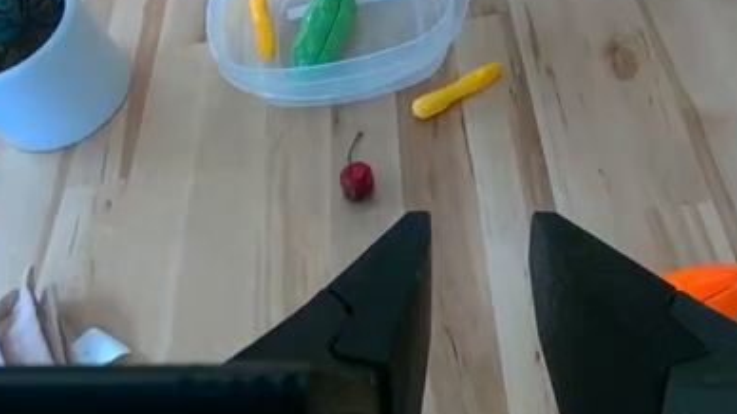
If the camera photo were rotated 360 degrees, which side of the yellow strip near (454, 90) would the green pod near (321, 16) appear on: left or right?
=> left
If the green pod near (321, 16) got shoved away from the yellow strip near (454, 90), would it move to the right from the camera's view?
=> no
If the screen darkens row by row starting at the top, which of the yellow strip near (454, 90) or the green pod near (321, 16) goes dark first?
=> the green pod
